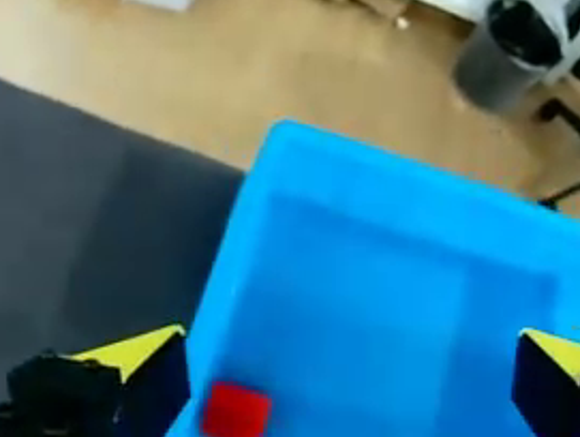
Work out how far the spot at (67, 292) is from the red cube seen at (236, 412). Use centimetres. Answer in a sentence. A straight line from the spot at (67, 292) to the red cube seen at (236, 412) would be 11.9 cm long.
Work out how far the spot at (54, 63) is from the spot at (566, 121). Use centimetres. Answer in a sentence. A straight line from the spot at (54, 63) to the spot at (566, 121) would be 157.7 cm long.
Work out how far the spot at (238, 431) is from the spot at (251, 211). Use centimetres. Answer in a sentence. A straight line from the spot at (238, 431) to the spot at (251, 211) would be 10.7 cm long.
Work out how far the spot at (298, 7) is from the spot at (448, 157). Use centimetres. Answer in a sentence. A straight line from the spot at (298, 7) to the spot at (448, 157) would be 65.3 cm long.
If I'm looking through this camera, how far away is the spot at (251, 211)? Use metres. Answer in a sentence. Seen from the camera, the spot at (251, 211) lies at a depth of 0.200 m.
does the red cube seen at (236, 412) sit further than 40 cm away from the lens Nope.
